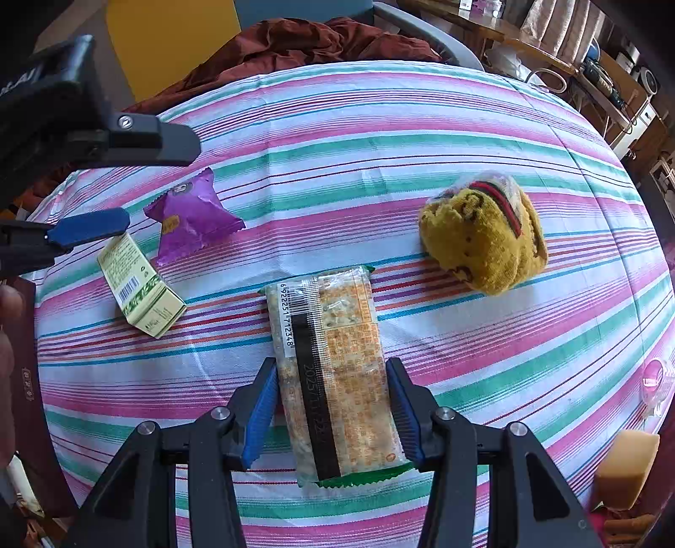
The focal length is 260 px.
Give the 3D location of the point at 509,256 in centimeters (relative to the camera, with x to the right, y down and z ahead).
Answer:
(8.5, -1.8, 10.2)

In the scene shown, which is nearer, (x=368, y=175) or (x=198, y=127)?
(x=368, y=175)

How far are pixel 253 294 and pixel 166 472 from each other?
104mm

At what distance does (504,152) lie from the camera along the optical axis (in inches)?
6.48

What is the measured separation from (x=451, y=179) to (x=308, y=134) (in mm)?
113

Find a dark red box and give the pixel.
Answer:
(25,380)

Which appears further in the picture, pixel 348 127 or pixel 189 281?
pixel 348 127

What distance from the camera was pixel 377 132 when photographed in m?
0.172

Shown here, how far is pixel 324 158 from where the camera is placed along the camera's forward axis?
0.166m

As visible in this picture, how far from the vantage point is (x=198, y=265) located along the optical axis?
0.148m

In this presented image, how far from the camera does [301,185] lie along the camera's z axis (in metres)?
0.160

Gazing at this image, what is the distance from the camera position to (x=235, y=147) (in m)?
0.176

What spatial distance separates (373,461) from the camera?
9.3cm

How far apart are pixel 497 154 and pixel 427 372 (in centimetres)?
18.9

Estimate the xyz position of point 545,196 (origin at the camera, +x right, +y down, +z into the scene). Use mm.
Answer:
(179, -82, 151)

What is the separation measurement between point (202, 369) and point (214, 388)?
13 mm

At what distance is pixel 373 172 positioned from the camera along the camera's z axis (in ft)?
0.526

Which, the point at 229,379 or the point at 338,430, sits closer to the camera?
the point at 338,430
